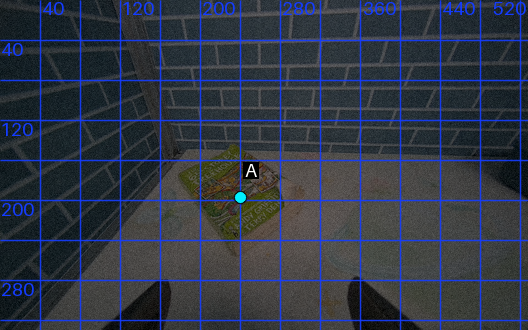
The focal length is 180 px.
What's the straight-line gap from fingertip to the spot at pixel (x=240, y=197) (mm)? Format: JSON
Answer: {"value_mm": 187}
